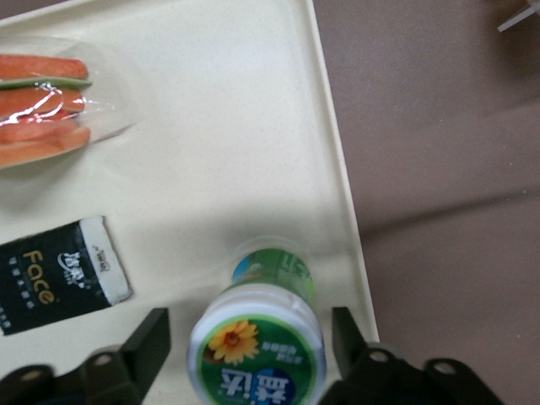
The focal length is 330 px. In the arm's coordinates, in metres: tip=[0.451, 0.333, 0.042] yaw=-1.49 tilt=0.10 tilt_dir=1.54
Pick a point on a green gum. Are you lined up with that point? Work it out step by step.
Green gum: at (261, 341)
Spot straight below the gripper: (253, 314)
Error right in the image ≈ 0.008 m
Error up in the image ≈ 0.005 m (measured parallel to the ground, though from here the point appears below the landing spot)
Image right, in the arm's axes = (cos(yaw), sin(yaw)) = (cos(-1.49), sin(-1.49)) = (0.081, -0.997)
Image up, in the arm's axes = (-sin(yaw), cos(yaw)) = (0.997, 0.081)
Move = error right × image right + error up × image up = 0.008 × (0.081, -0.997) + 0.005 × (0.997, 0.081) = (0.006, -0.008) m
Target = tip + move = (0.451, 0.333) + (0.006, -0.008) = (0.457, 0.325) m
Length of the move = √(0.006² + (-0.008)²) = 0.010 m
Lined up (within 0.02 m)? 0.010 < 0.02, so yes
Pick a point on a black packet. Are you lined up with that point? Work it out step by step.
Black packet: at (60, 275)
Spot straight below the gripper: (253, 314)
Error right in the image ≈ -0.113 m
Error up in the image ≈ 0.011 m
Image right, in the arm's axes = (cos(yaw), sin(yaw)) = (cos(-1.49), sin(-1.49)) = (0.081, -0.997)
Image up, in the arm's axes = (-sin(yaw), cos(yaw)) = (0.997, 0.081)
Move = error right × image right + error up × image up = -0.113 × (0.081, -0.997) + 0.011 × (0.997, 0.081) = (0.002, 0.114) m
Target = tip + move = (0.451, 0.333) + (0.002, 0.114) = (0.453, 0.447) m
Length of the move = √(0.002² + 0.114²) = 0.114 m
Lined up (within 0.02 m)? 0.114 ≥ 0.02, so no
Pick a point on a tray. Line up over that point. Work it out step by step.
Tray: at (253, 126)
Spot straight below the gripper: (253, 314)
Error right in the image ≈ -0.005 m
Error up in the image ≈ 0.094 m
Image right, in the arm's axes = (cos(yaw), sin(yaw)) = (cos(-1.49), sin(-1.49)) = (0.081, -0.997)
Image up, in the arm's axes = (-sin(yaw), cos(yaw)) = (0.997, 0.081)
Move = error right × image right + error up × image up = -0.005 × (0.081, -0.997) + 0.094 × (0.997, 0.081) = (0.093, 0.013) m
Target = tip + move = (0.451, 0.333) + (0.093, 0.013) = (0.544, 0.346) m
Length of the move = √(0.093² + 0.013²) = 0.094 m
Lined up already (within 0.02 m)? 0.094 ≥ 0.02, so no
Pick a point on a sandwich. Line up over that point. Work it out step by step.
Sandwich: at (47, 106)
Spot straight below the gripper: (253, 314)
Error right in the image ≈ -0.113 m
Error up in the image ≈ 0.104 m
Image right, in the arm's axes = (cos(yaw), sin(yaw)) = (cos(-1.49), sin(-1.49)) = (0.081, -0.997)
Image up, in the arm's axes = (-sin(yaw), cos(yaw)) = (0.997, 0.081)
Move = error right × image right + error up × image up = -0.113 × (0.081, -0.997) + 0.104 × (0.997, 0.081) = (0.095, 0.121) m
Target = tip + move = (0.451, 0.333) + (0.095, 0.121) = (0.546, 0.454) m
Length of the move = √(0.095² + 0.121²) = 0.154 m
Lined up already (within 0.02 m)? 0.154 ≥ 0.02, so no
